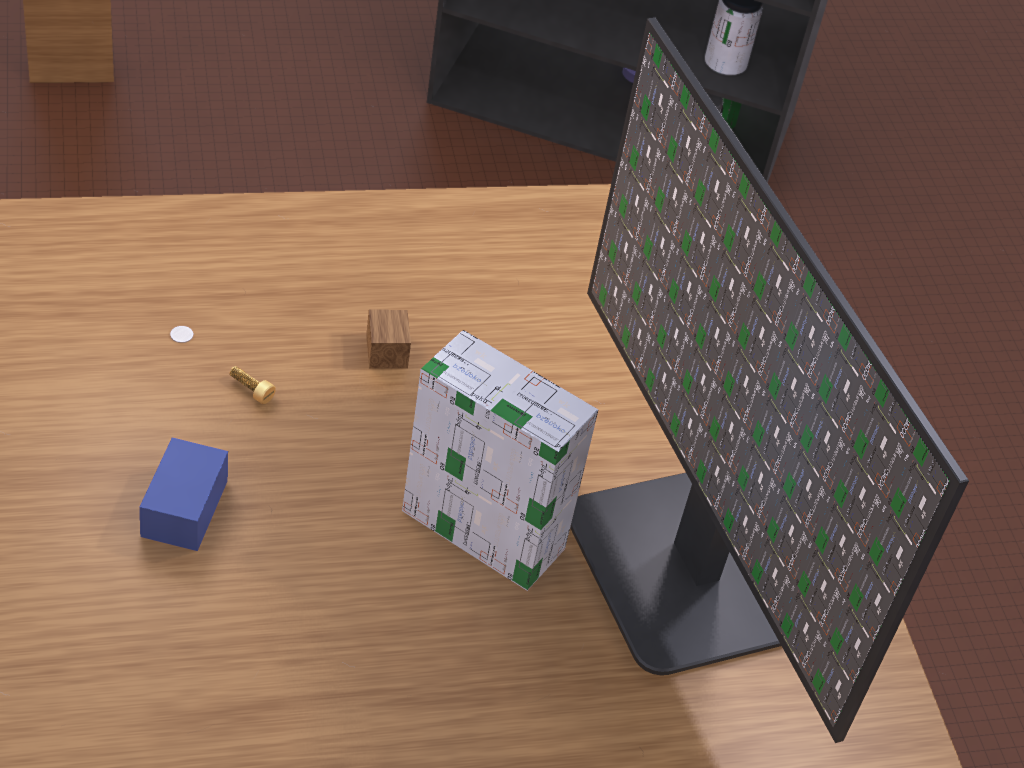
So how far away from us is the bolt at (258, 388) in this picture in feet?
Looks like 6.1 feet.
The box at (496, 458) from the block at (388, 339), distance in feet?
I'd say 1.0 feet.
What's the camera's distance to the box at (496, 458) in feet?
Maybe 5.4 feet.
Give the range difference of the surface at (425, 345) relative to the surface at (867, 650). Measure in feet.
I'd say 1.7 feet.
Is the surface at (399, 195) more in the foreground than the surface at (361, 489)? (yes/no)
No
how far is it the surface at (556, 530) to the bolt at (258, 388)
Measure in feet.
Just about 1.2 feet.
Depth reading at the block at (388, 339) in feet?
Estimated at 6.2 feet.
